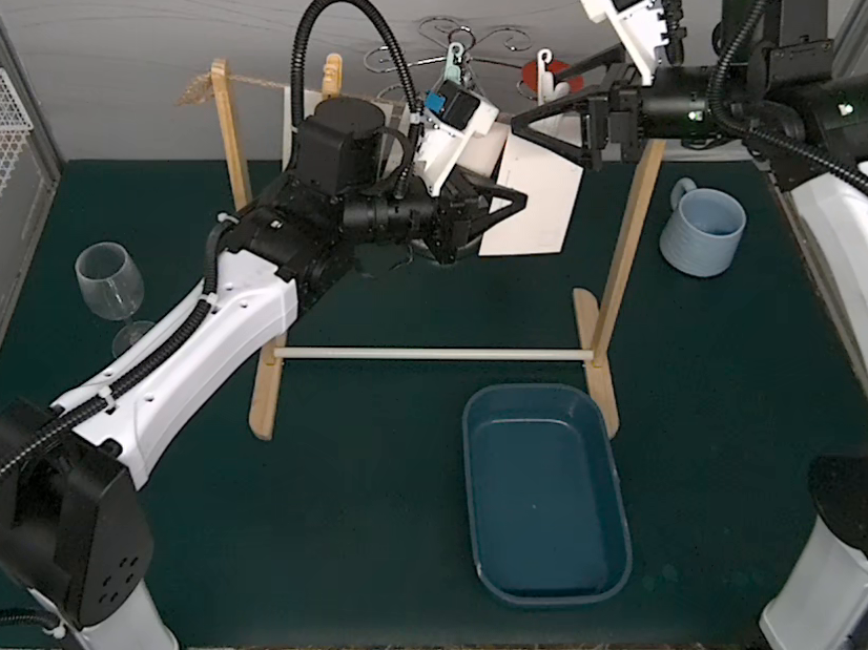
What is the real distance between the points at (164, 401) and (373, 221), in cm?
24.0
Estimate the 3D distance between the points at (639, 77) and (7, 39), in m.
0.877
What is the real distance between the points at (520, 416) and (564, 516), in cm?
12.4
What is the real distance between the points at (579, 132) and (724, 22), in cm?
12.6
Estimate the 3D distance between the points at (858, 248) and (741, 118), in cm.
11.2
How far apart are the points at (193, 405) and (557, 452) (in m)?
0.548
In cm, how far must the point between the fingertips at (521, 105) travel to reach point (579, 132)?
8.7
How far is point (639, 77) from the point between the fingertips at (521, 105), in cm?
11.0
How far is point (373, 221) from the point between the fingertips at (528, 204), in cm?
16.0
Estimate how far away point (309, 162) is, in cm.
59.9
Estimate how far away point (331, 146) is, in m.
0.580
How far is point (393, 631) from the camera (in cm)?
79.4
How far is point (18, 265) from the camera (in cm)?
115.1
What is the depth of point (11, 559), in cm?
46.9
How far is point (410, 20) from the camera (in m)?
1.034
